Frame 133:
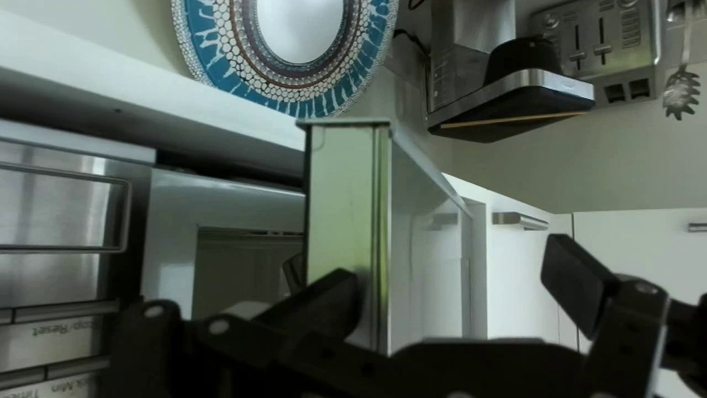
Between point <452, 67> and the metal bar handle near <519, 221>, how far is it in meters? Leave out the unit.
0.36
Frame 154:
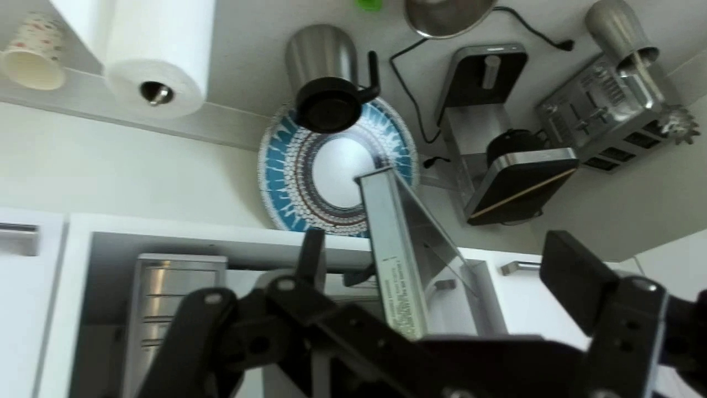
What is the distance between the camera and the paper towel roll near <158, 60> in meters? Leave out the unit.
0.48
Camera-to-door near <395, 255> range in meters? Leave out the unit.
0.31
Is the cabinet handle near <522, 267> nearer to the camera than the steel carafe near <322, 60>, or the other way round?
cabinet handle
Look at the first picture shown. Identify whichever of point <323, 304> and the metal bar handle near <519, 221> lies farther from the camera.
metal bar handle near <519, 221>
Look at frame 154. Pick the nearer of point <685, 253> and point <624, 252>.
point <685, 253>
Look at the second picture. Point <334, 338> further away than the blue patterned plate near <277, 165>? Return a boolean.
False
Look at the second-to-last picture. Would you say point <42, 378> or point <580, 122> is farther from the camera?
point <580, 122>
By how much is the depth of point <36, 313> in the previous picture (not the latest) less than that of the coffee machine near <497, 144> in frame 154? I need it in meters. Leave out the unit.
0.71
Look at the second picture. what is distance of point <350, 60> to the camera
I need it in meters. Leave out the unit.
0.81
